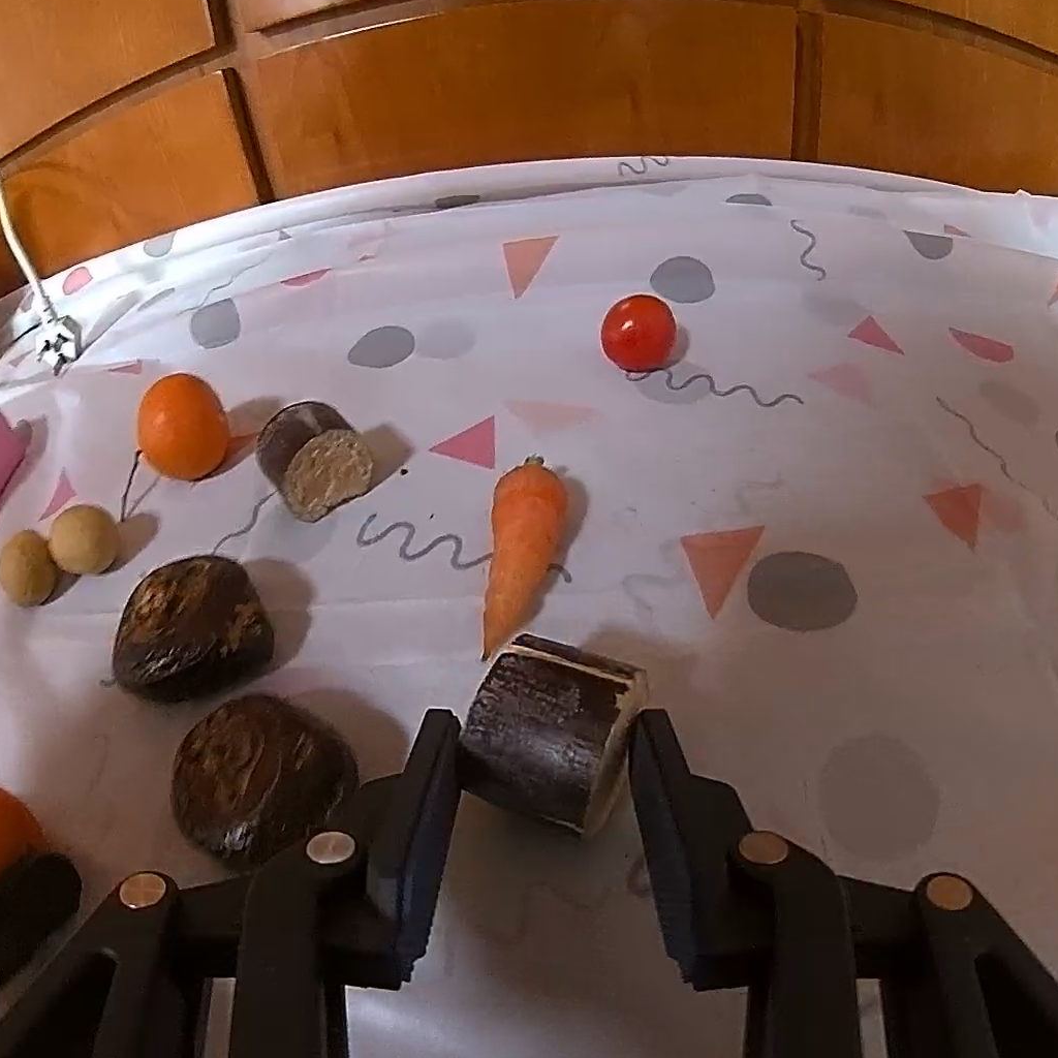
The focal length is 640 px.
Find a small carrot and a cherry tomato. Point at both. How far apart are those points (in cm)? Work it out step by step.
Small carrot: pixel (532, 504), depth: about 17.4 cm
Cherry tomato: pixel (641, 328), depth: about 22.8 cm
Offset across the image: about 8.2 cm
Depth offset = 22.8 - 17.4 = 5.4 cm
Total distance = sqrt(offset across the image^2 + depth offset^2) = sqrt(8.2^2 + 5.4^2) = 9.8 cm
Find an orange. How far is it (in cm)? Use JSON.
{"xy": [182, 415], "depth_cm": 20.0}
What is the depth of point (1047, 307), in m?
0.256
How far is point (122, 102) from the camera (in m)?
0.305
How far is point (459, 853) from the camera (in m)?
0.124
